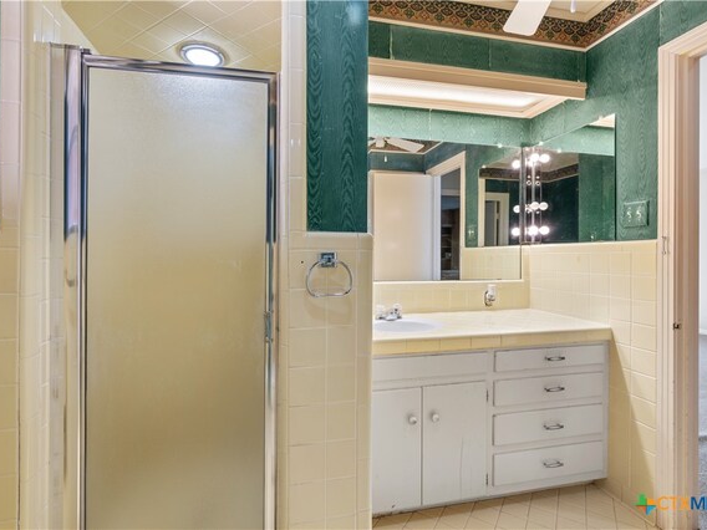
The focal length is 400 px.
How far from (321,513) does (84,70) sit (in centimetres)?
169

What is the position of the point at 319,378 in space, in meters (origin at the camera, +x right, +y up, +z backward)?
(-0.12, -0.40, -1.39)

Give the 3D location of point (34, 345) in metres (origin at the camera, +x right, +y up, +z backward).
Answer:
(-0.97, -0.24, -1.19)

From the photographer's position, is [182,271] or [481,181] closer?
[182,271]

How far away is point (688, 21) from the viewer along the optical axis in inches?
70.2

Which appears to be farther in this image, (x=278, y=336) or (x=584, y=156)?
(x=584, y=156)

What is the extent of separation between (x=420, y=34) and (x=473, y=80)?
383mm

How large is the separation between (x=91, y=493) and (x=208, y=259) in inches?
34.4

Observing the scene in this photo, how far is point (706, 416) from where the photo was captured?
3043mm

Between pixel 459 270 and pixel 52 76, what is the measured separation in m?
2.15

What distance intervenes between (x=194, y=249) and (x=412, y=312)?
56.2 inches

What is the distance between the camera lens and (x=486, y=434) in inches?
75.1

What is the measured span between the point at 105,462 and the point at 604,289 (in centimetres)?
240

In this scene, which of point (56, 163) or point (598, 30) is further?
point (598, 30)

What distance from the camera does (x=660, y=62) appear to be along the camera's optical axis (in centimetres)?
188

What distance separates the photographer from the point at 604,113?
2.24m

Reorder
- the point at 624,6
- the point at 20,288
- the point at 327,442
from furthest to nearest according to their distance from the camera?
the point at 624,6 > the point at 327,442 > the point at 20,288

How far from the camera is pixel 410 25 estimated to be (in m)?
2.16

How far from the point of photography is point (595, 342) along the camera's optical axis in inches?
82.7

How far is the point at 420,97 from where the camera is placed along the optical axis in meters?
2.35

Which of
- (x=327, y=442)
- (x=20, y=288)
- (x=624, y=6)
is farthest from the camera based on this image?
(x=624, y=6)

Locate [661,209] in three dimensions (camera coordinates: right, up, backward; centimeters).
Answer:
(139, 25, -186)

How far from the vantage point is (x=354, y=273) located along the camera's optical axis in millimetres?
1414
